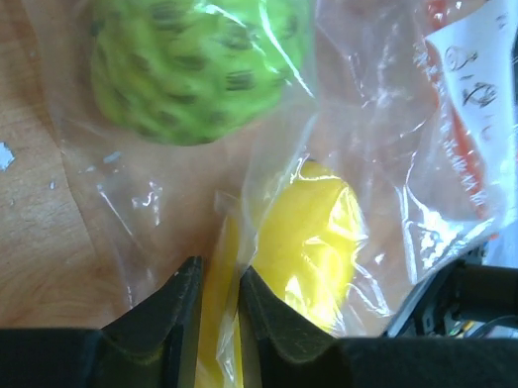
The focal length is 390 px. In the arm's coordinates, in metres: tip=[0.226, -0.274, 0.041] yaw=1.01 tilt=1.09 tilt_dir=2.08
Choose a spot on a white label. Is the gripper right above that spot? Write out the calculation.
White label: pixel (474, 46)
Where the gripper would land: (218, 270)
Error right in the image ≈ 0.116 m
Error up in the image ≈ 0.110 m
Image right, in the arm's axes = (cos(yaw), sin(yaw)) = (cos(1.01), sin(1.01)) = (0.532, 0.847)
Image up, in the arm's axes = (-sin(yaw), cos(yaw)) = (-0.847, 0.532)
Move = error right × image right + error up × image up = 0.116 × (0.532, 0.847) + 0.110 × (-0.847, 0.532) = (-0.031, 0.157) m
New position = tip + move = (0.226, -0.274) + (-0.031, 0.157) = (0.195, -0.117) m
Length of the move = √((-0.031)² + 0.157²) = 0.160 m
Lined up (within 0.02 m)? 0.160 ≥ 0.02, so no
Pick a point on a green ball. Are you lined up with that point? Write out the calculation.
Green ball: pixel (195, 57)
Where the gripper would land: (218, 270)
Error right in the image ≈ -0.033 m
Error up in the image ≈ 0.064 m
Image right, in the arm's axes = (cos(yaw), sin(yaw)) = (cos(1.01), sin(1.01)) = (0.532, 0.847)
Image up, in the arm's axes = (-sin(yaw), cos(yaw)) = (-0.847, 0.532)
Move = error right × image right + error up × image up = -0.033 × (0.532, 0.847) + 0.064 × (-0.847, 0.532) = (-0.072, 0.006) m
New position = tip + move = (0.226, -0.274) + (-0.072, 0.006) = (0.154, -0.268) m
Length of the move = √((-0.072)² + 0.006²) = 0.072 m
Lined up (within 0.02 m)? 0.072 ≥ 0.02, so no
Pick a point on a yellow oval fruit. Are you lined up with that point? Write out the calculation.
Yellow oval fruit: pixel (309, 234)
Where the gripper would land: (218, 270)
Error right in the image ≈ 0.025 m
Error up in the image ≈ 0.015 m
Image right, in the arm's axes = (cos(yaw), sin(yaw)) = (cos(1.01), sin(1.01)) = (0.532, 0.847)
Image up, in the arm's axes = (-sin(yaw), cos(yaw)) = (-0.847, 0.532)
Move = error right × image right + error up × image up = 0.025 × (0.532, 0.847) + 0.015 × (-0.847, 0.532) = (0.001, 0.029) m
New position = tip + move = (0.226, -0.274) + (0.001, 0.029) = (0.227, -0.245) m
Length of the move = √(0.001² + 0.029²) = 0.029 m
Lined up (within 0.02 m)? 0.029 ≥ 0.02, so no
